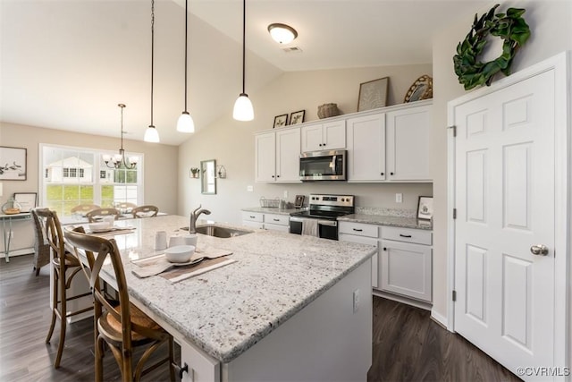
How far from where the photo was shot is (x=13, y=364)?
1765 millimetres

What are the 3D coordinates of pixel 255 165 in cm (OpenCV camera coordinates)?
(-57, -48, 457)

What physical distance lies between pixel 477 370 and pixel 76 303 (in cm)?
336

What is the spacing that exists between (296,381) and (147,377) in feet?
4.50

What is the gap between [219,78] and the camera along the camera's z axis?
4.16 metres

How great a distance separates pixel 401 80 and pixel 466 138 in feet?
4.71

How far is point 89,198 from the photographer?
16.7 ft

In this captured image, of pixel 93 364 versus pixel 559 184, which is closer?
pixel 559 184

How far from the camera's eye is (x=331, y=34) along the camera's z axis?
258 cm

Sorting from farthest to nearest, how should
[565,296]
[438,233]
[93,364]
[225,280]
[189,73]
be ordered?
[189,73] > [438,233] > [93,364] > [565,296] > [225,280]

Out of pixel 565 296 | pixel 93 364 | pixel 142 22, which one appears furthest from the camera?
pixel 142 22

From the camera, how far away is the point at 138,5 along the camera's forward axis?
2725mm

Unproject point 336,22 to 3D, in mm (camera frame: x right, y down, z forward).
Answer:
(475, -1579, 2330)

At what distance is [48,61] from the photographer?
10.1 ft

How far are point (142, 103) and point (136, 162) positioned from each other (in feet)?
6.05

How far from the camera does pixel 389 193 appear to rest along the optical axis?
10.6 feet

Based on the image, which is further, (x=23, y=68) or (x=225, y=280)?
(x=23, y=68)

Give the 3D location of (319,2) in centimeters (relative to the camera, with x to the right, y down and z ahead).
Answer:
(28, -158, 208)

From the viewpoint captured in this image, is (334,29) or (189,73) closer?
(334,29)

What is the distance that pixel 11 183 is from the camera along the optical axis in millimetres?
4176

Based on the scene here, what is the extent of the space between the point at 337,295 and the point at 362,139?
7.82 feet

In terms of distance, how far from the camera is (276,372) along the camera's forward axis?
0.85 metres

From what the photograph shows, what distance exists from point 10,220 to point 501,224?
6361 millimetres
